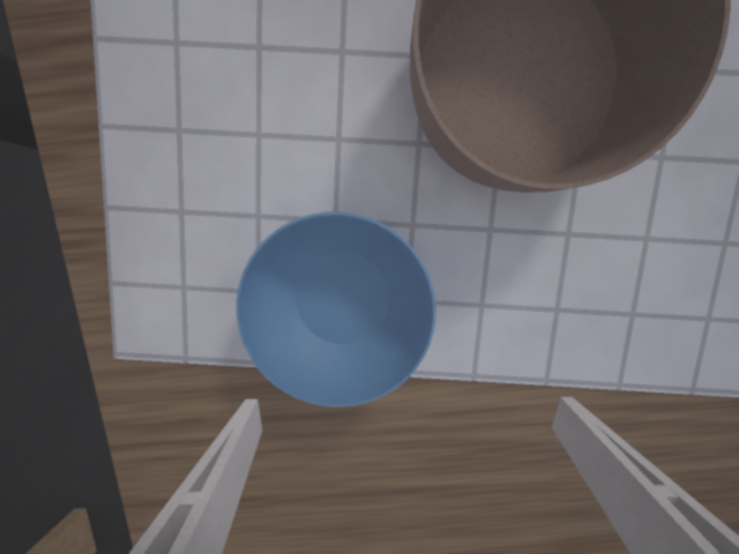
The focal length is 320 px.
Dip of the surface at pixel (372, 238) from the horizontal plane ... 52 deg
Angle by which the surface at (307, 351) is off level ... 44 deg
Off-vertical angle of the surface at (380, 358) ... 40 deg
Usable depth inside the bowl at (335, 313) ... 2.8 centimetres
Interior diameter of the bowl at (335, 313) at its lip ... 8.1 centimetres
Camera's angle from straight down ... 8 deg
